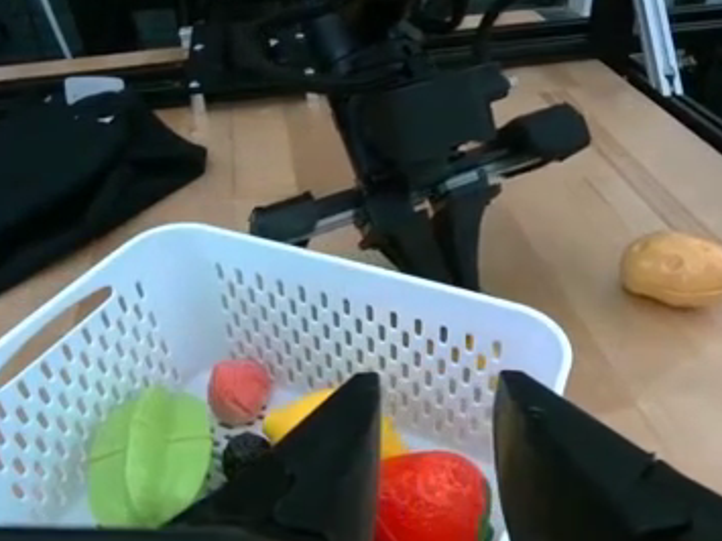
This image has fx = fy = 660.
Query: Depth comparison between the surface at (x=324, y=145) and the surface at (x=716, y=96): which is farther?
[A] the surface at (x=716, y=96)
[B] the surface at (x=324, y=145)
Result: [A]
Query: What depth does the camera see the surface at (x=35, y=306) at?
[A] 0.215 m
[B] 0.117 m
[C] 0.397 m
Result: [C]
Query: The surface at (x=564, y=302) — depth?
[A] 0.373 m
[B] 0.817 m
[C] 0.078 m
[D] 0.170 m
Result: [A]
